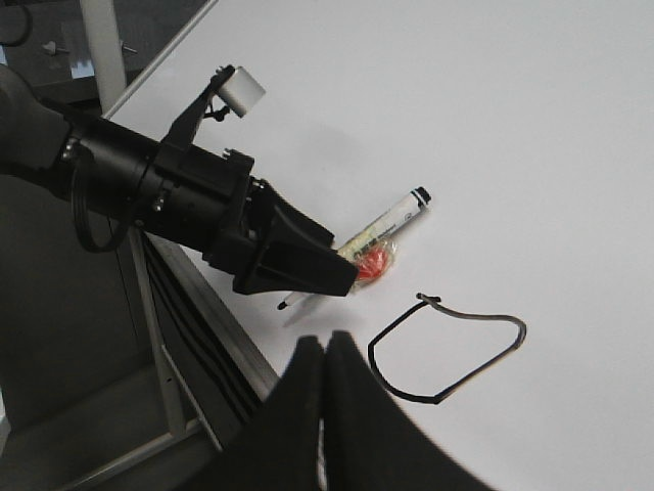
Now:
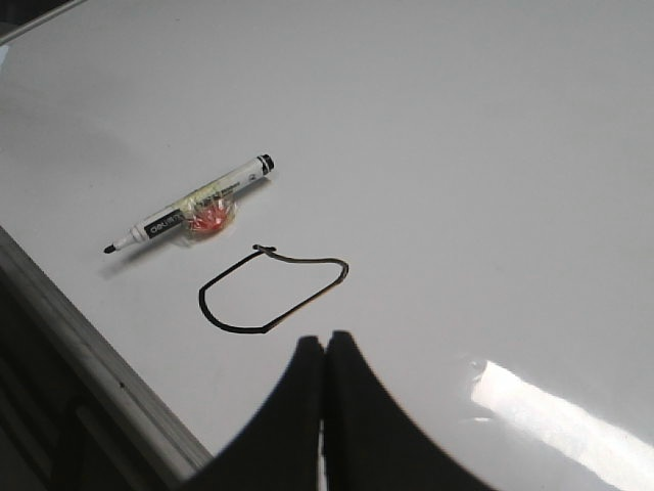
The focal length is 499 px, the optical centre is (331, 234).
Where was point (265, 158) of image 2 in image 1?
[419, 191]
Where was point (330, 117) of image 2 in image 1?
[494, 115]
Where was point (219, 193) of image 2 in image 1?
[376, 239]
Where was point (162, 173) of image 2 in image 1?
[320, 203]
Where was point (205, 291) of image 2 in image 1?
[374, 346]
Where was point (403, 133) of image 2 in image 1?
[591, 132]
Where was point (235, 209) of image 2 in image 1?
[394, 250]
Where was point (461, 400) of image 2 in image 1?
out of view
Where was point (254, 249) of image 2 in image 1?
[418, 298]
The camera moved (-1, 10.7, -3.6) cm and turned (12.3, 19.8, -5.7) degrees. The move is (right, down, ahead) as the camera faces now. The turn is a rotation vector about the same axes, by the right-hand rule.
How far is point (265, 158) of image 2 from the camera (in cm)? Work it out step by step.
In image 1: (419, 191)
Lens distortion: small
Corrected for the turn = (419, 191) rotated by (-12.3, -19.8, 5.7) degrees = (243, 300)
Disparity in y = 300 - 158 = 142 px
Pixels from centre = 300 - 234 = 66 px
Depth = (focal length × move down - pixels from centre × move ahead) / disparity = (499 × 10.7 - 66 × (-3.6)) / 142 = (5339.3 - (-237.6)) / 142 = 5576.9 / 142 = 39.3 cm
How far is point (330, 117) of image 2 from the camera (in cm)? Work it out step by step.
In image 1: (494, 115)
Lens distortion: small
Corrected for the turn = (494, 115) rotated by (-12.3, -19.8, 5.7) degrees = (319, 235)
Disparity in y = 235 - 117 = 118 px
Pixels from centre = 235 - 234 = 1 px
Depth = (focal length × move down - pixels from centre × move ahead) / disparity = (499 × 10.7 - 1 × (-3.6)) / 118 = (5339.3 - (-3.6)) / 118 = 5342.9 / 118 = 45.3 cm
